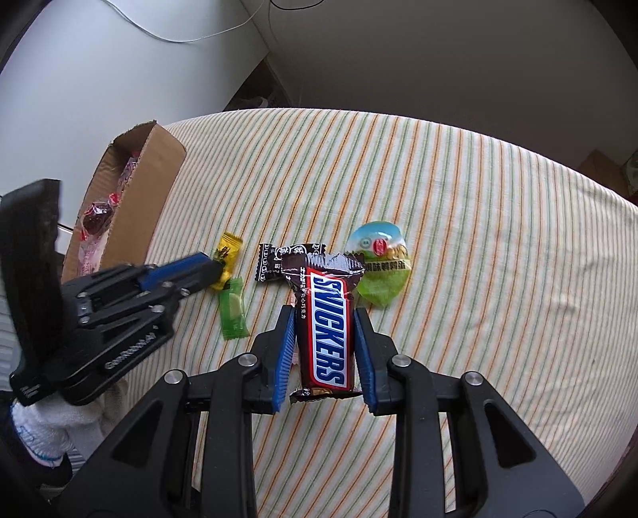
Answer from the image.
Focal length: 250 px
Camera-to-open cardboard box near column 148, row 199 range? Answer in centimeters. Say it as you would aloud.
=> twenty centimetres
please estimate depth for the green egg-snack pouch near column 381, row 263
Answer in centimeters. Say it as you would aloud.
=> thirteen centimetres
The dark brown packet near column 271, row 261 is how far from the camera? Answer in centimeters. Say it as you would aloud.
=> seventeen centimetres
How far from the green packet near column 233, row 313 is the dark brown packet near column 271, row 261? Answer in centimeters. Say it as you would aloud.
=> five centimetres
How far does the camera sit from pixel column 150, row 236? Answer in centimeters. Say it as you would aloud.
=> twenty-two centimetres
